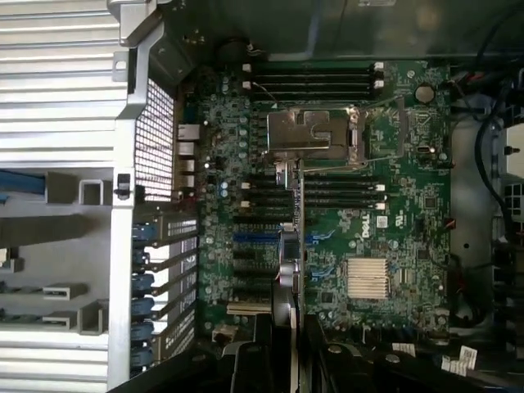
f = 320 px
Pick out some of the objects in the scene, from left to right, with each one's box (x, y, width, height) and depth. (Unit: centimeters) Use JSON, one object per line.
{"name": "silver metal computer case", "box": [0, 0, 511, 393], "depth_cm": 40.2}
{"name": "black cable", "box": [213, 36, 38, 25], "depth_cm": 34.5}
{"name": "silver heatsink", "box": [347, 258, 43, 42], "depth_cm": 35.2}
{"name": "black cable", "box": [426, 242, 35, 30], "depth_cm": 35.3}
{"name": "black cable", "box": [449, 290, 38, 38], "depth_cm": 34.6}

